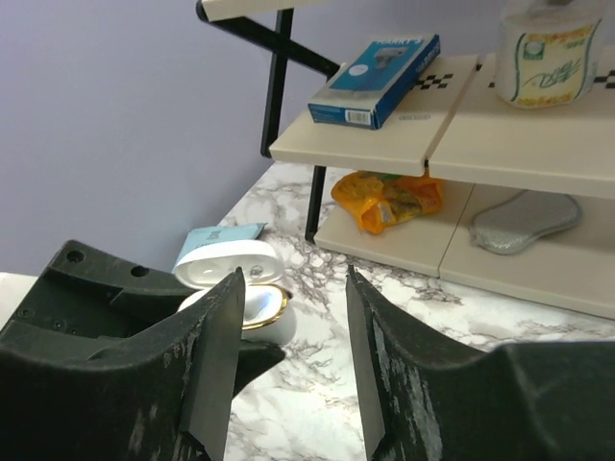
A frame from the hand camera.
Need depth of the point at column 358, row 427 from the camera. 48.0 centimeters.
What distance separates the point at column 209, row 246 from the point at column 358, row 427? 40.4 centimeters.
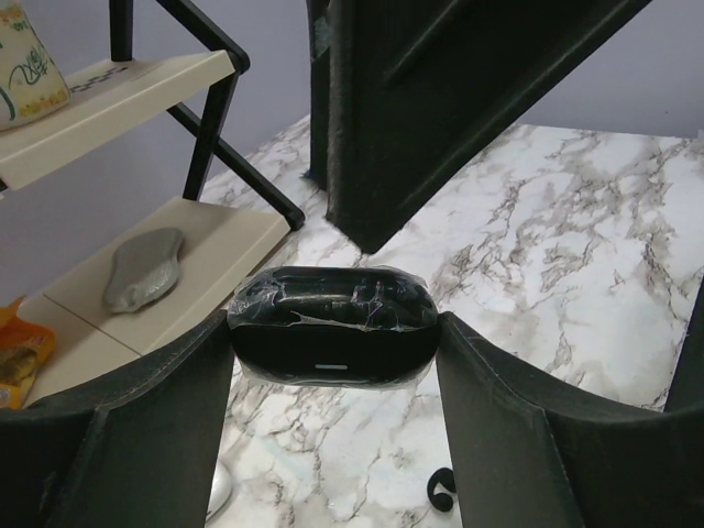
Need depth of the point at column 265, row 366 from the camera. 13.2 centimeters.
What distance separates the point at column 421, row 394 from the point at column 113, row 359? 30.6 centimeters.
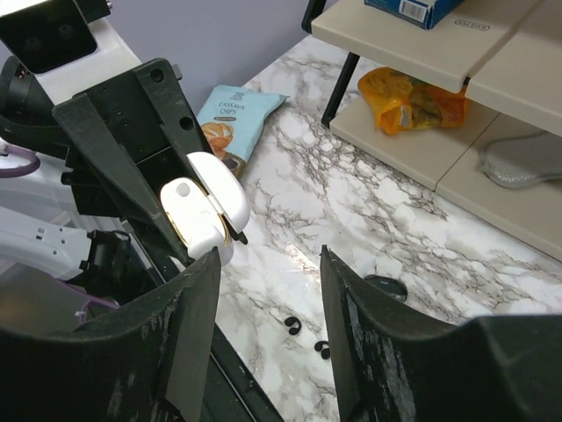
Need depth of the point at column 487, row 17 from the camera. 41.1 centimeters.
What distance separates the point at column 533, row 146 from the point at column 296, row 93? 45.7 centimeters.
